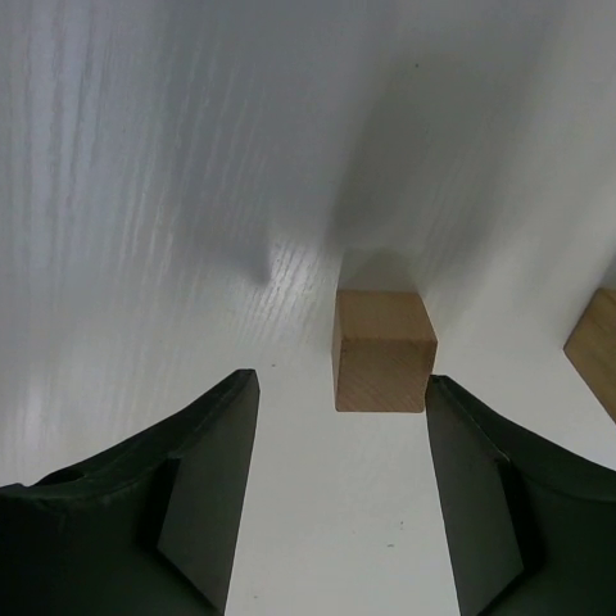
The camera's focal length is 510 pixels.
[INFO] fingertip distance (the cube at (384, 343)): 1.9cm
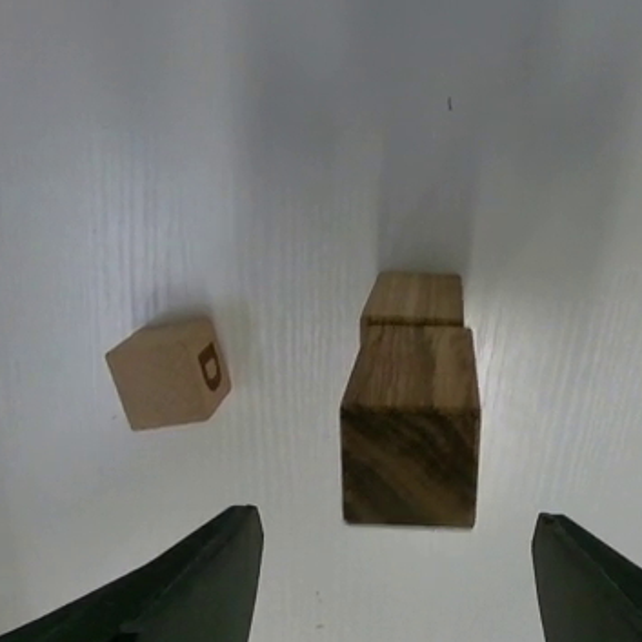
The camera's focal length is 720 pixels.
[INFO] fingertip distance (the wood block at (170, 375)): 12.9cm
